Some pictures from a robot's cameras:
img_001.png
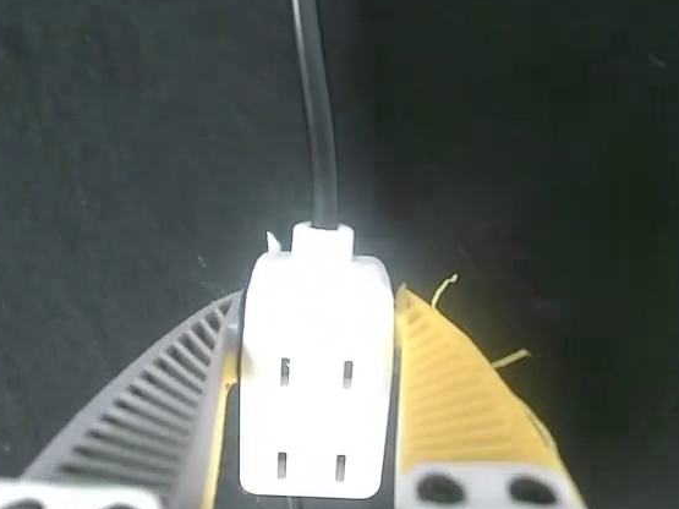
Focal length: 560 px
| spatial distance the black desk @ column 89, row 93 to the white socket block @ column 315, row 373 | 3.6 inches. |
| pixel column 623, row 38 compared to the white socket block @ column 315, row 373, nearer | The white socket block @ column 315, row 373. |
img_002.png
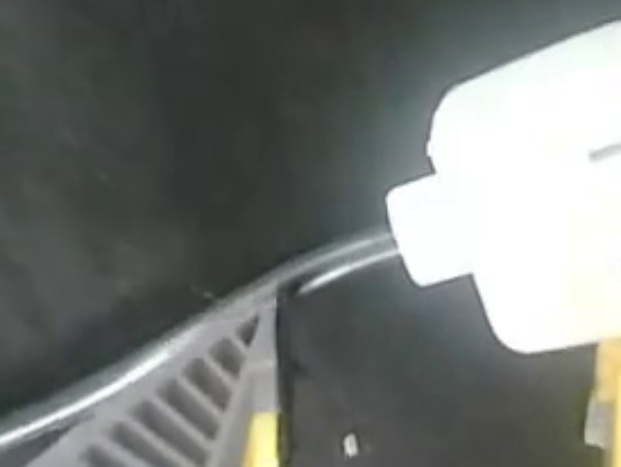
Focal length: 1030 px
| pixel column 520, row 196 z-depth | 4.2 inches. |
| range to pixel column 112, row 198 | 5.3 inches. |
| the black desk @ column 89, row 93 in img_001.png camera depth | 5.6 inches. |
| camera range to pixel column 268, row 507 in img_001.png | 9.7 inches. |
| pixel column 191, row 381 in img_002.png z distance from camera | 4.4 inches. |
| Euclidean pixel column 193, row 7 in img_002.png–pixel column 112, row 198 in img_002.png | 1.1 inches. |
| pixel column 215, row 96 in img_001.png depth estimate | 5.7 inches. |
